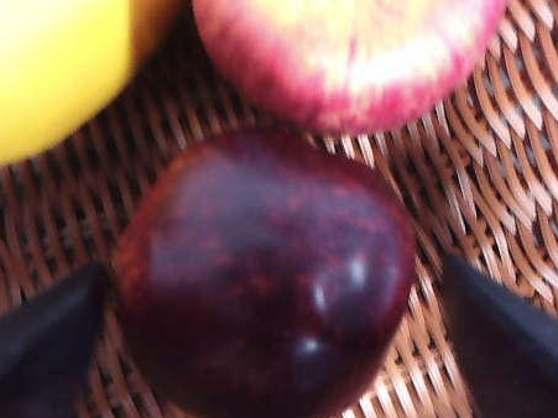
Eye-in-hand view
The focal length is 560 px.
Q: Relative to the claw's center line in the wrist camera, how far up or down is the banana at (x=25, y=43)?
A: up by 5.1 cm
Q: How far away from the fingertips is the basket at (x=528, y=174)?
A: 7.5 cm
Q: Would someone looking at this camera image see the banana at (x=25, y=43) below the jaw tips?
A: no
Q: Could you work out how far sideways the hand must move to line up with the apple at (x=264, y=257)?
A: left by 0.3 cm
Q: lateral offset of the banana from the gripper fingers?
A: left by 4.8 cm
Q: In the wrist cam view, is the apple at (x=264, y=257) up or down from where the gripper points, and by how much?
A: up by 2.0 cm
